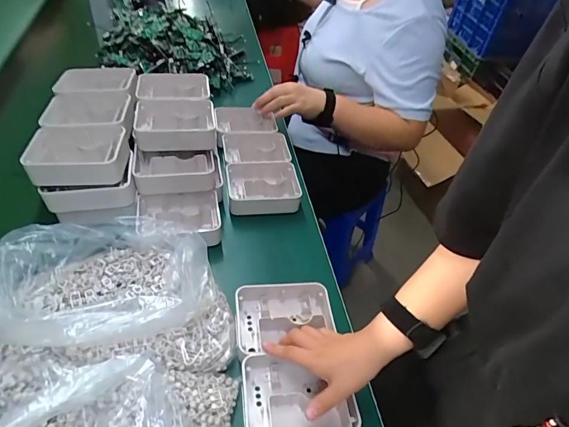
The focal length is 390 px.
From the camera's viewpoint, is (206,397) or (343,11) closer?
(206,397)

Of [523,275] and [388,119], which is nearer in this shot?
[523,275]

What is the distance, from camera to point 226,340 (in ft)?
1.60

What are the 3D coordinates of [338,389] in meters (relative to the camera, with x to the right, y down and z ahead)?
(0.057, 0.184, 0.401)

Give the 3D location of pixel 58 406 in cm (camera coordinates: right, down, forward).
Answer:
(-20.2, 17.3, 33.9)

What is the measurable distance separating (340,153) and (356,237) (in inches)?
19.86

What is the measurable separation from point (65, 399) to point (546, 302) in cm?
38.7

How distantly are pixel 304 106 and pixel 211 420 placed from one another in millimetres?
603

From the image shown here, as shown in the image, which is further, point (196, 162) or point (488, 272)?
point (196, 162)

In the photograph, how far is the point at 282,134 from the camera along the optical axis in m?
0.79

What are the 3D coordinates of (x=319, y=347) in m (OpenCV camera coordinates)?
(0.040, 0.151, 0.435)

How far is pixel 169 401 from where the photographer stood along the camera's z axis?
0.40 m

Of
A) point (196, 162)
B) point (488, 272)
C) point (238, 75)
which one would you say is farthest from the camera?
point (238, 75)

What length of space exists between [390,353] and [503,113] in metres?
0.25

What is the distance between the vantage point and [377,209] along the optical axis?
142.2 centimetres

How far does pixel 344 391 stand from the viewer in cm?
40.0

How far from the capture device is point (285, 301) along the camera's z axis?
21.86 inches

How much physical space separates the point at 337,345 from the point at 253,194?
0.35 metres

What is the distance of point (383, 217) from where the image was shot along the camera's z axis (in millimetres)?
1351

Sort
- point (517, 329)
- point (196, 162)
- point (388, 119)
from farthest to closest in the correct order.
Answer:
point (388, 119) > point (196, 162) > point (517, 329)

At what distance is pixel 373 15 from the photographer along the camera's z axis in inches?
32.74

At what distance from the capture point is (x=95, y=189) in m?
0.56

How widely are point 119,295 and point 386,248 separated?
1029 millimetres
